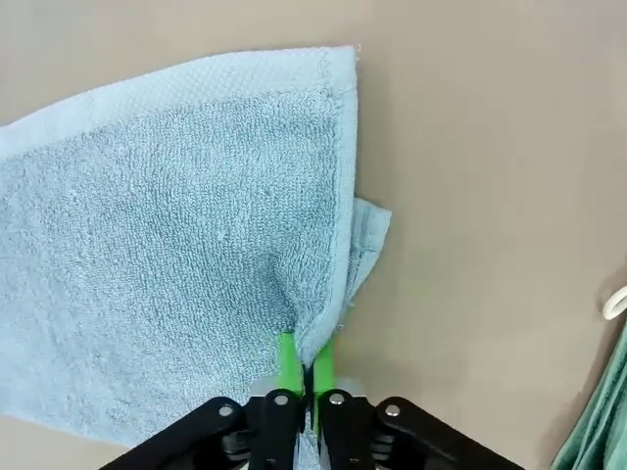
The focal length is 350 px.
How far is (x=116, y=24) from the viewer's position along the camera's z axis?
0.380ft

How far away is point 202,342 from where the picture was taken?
0.465ft

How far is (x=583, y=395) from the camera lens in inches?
6.65

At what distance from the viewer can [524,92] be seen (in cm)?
12.0

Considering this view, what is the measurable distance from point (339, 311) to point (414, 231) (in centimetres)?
4.5

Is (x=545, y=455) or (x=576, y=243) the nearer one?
(x=576, y=243)

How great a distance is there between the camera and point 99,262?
0.442ft

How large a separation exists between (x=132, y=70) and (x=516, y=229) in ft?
0.588

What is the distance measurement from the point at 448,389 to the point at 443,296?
0.057 metres

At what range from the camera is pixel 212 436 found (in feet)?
0.262

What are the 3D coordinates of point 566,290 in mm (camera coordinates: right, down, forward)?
(128, 24, 146)

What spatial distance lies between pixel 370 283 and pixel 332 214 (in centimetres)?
3.5

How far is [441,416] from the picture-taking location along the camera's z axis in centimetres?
17.2

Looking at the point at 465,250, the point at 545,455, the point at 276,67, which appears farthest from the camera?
the point at 545,455

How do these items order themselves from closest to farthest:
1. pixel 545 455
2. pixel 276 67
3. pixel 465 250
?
pixel 276 67 < pixel 465 250 < pixel 545 455

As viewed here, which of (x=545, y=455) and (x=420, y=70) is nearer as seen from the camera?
(x=420, y=70)

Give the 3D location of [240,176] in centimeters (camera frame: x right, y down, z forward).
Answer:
(-2.9, -2.5, 13.3)

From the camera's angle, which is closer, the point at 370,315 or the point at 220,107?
the point at 220,107

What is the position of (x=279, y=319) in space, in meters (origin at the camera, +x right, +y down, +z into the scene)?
(-0.014, 0.031, 0.138)

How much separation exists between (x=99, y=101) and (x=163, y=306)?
0.094 meters

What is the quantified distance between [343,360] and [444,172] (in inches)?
3.80

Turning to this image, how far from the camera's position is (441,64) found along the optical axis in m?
0.119

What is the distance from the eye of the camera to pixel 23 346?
148 millimetres
